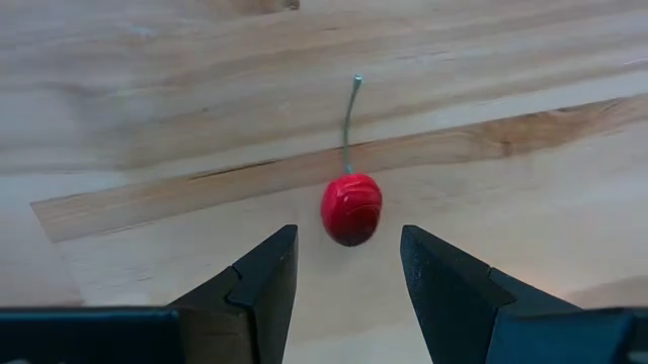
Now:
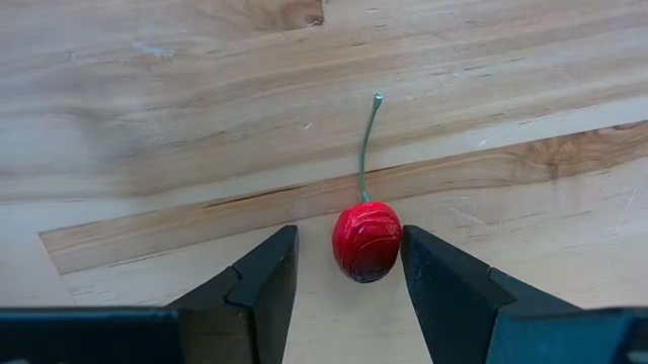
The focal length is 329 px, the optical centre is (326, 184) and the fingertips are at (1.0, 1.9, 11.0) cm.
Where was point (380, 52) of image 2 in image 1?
[352, 36]
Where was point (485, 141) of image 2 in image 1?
[448, 120]
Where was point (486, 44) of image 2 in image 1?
[449, 32]
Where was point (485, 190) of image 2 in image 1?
[448, 165]
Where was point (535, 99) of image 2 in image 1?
[492, 83]
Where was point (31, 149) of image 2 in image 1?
[24, 123]
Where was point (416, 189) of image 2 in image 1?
[388, 163]
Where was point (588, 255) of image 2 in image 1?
[537, 224]
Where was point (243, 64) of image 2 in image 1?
[225, 45]
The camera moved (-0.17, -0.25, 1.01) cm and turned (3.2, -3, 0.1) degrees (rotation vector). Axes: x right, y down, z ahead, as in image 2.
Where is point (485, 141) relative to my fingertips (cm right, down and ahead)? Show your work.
In image 1: (448, 120)
Lens distortion: small
Without the rotation = (448, 120) rotated by (-3.2, 3, -0.1) degrees = (467, 138)
Disparity in x = 467 - 485 = -18 px
Pixels from centre = 467 - 326 = 141 px
Depth = (focal length × move right - pixels from centre × move ahead) / disparity = (329 × (-0.17) - 141 × 1.01) / (-18) = (-55.93 - 142.41) / (-18) = -198.34 / (-18) = 11.0 cm
Right of the camera = (x - centre x) × depth / focal length = (485 - 326) × 11.0 / 329 = 5.3 cm
Down from the camera = (y - centre y) × depth / focal length = (141 - 184) × 11.0 / 329 = -1.4 cm
Offset = (right, down, depth) - fingertips = (5.3, -1.4, 11.0) - (1.0, 1.9, 11.0) = (4.3, -3.3, 0.0) cm
Between the fingers? no
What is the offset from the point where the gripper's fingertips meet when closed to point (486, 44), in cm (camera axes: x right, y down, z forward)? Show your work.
In image 1: (449, 32)
Lens distortion: small
Without the rotation = (449, 32) rotated by (-3.2, 3, -0.1) degrees = (466, 51)
Disparity in x = 466 - 486 = -20 px
Pixels from centre = 466 - 326 = 140 px
Depth = (focal length × move right - pixels from centre × move ahead) / disparity = (329 × (-0.17) - 140 × 1.01) / (-20) = (-55.93 - 141.4) / (-20) = -197.33 / (-20) = 9.9 cm
Right of the camera = (x - centre x) × depth / focal length = (486 - 326) × 9.9 / 329 = 4.8 cm
Down from the camera = (y - centre y) × depth / focal length = (44 - 184) × 9.9 / 329 = -4.2 cm
Offset = (right, down, depth) - fingertips = (4.8, -4.2, 9.9) - (1.0, 1.9, 11.0) = (3.8, -6.1, -1.1) cm
Between the fingers? no
